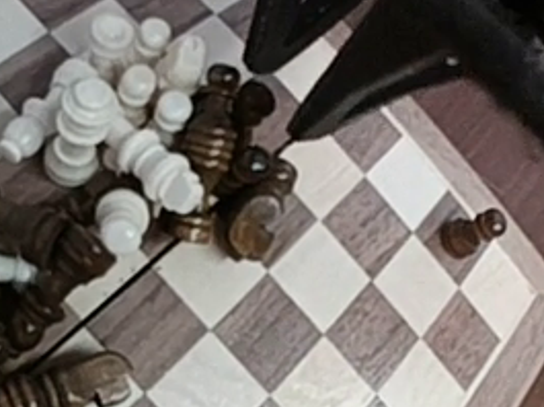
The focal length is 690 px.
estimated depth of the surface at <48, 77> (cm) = 23.2
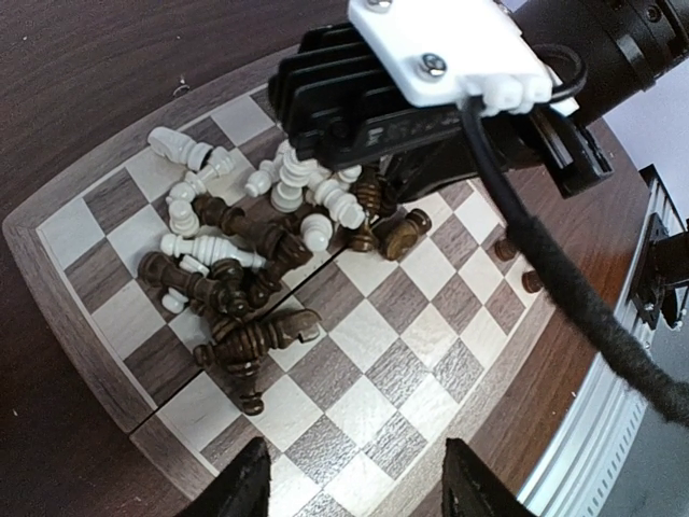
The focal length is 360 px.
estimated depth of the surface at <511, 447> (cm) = 24.2
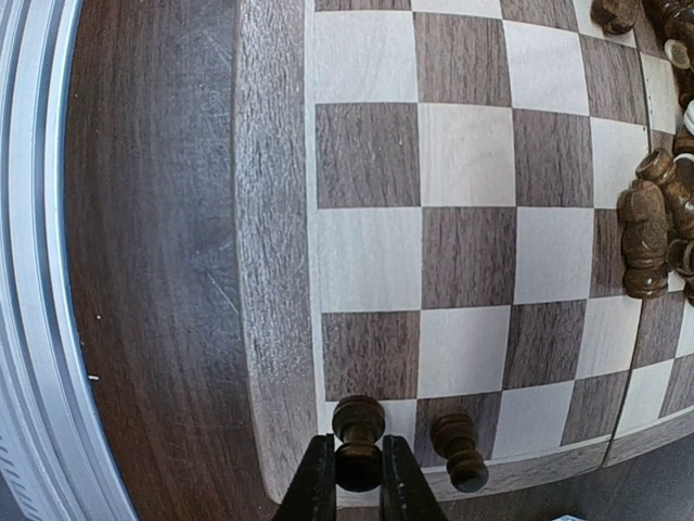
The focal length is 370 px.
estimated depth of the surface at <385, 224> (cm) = 10.4
